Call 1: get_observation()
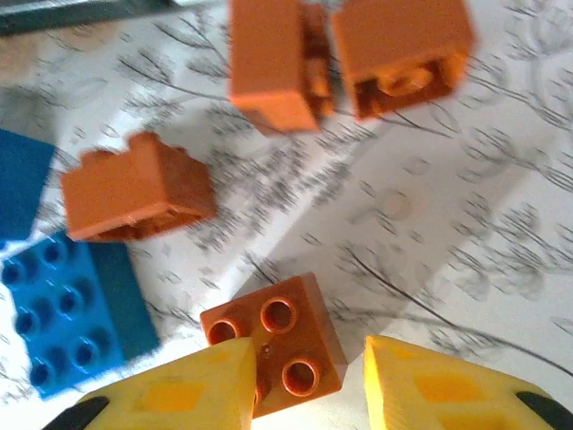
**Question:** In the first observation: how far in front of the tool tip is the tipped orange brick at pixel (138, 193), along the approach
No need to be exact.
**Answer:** Approximately 21 millimetres.

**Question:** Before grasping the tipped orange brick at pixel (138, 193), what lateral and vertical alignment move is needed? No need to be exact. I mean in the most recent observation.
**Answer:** Left: 45 millimetres; up: 36 millimetres.

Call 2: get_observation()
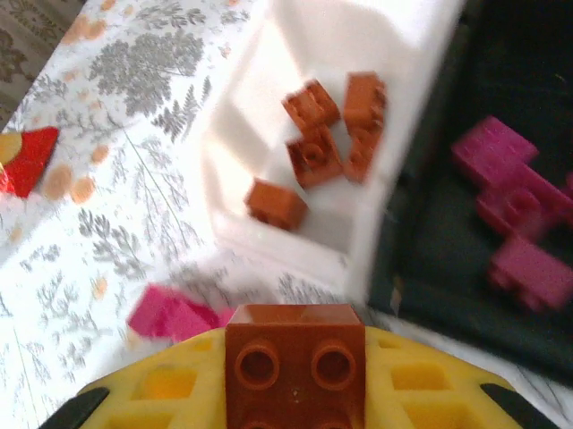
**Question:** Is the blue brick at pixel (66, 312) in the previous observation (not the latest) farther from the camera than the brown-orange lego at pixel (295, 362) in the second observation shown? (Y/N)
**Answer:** Y.

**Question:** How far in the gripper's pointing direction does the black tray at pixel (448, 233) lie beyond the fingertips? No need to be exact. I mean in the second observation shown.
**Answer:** Approximately 116 millimetres.

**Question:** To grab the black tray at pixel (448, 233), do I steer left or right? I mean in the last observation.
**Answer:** Right.

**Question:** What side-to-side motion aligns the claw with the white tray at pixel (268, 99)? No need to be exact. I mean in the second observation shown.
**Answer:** Left: 14 millimetres.

